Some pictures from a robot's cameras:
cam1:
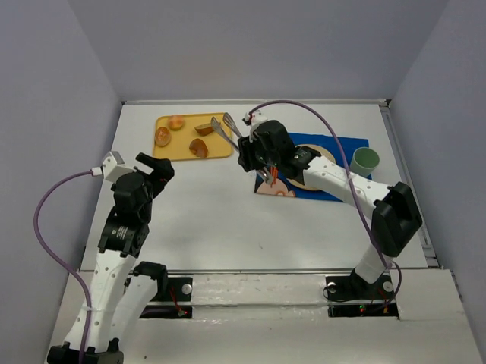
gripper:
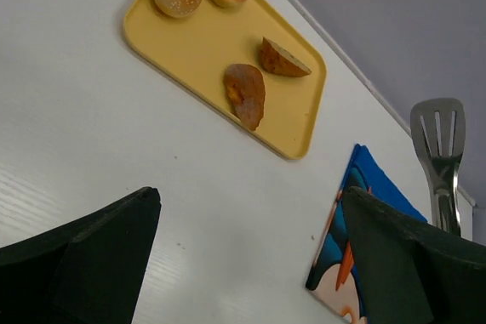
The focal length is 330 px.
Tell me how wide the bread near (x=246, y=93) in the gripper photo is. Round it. About 5 cm, judging by the image.
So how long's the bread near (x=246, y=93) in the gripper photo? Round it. It's about 9 cm long.
